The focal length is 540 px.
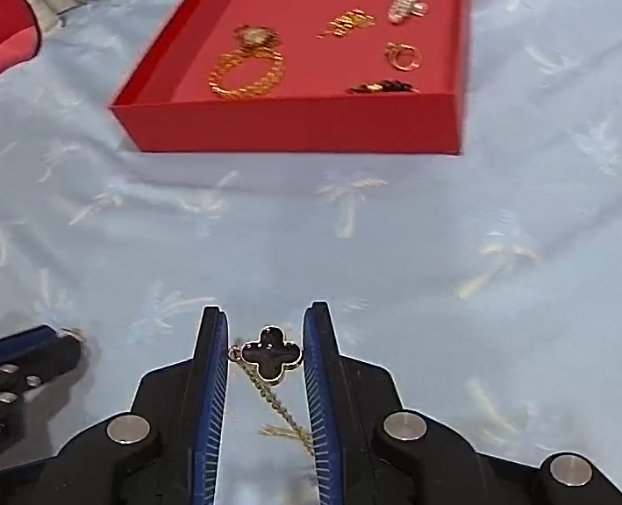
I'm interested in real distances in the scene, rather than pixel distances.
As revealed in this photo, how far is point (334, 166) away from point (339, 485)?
0.274m

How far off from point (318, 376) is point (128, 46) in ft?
1.654

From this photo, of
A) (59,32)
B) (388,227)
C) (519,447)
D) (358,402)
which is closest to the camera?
(358,402)

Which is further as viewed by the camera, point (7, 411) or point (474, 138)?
point (474, 138)

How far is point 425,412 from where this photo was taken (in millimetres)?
217

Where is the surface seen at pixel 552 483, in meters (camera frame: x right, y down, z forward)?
(0.035, 0.034, 0.067)

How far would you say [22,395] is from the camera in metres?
0.194

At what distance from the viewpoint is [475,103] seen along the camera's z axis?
0.335 meters

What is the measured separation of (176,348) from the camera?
0.267 metres

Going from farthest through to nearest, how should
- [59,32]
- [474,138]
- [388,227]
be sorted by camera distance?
[59,32] → [474,138] → [388,227]

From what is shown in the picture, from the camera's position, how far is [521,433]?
20.0 centimetres

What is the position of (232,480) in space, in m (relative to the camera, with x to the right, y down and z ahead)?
(-0.031, 0.097, 0.214)

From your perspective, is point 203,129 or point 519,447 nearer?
point 519,447

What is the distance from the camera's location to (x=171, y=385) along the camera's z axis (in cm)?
9.3

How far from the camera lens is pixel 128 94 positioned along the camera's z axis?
37.7 centimetres

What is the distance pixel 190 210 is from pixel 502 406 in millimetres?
218

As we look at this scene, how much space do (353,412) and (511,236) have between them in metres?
0.205

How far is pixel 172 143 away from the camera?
0.373 meters

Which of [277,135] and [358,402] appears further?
[277,135]

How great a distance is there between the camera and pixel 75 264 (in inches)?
12.76

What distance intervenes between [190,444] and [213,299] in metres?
0.207

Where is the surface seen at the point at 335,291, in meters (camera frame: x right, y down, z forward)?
(0.012, 0.019, 0.270)

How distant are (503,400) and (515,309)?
4.5cm
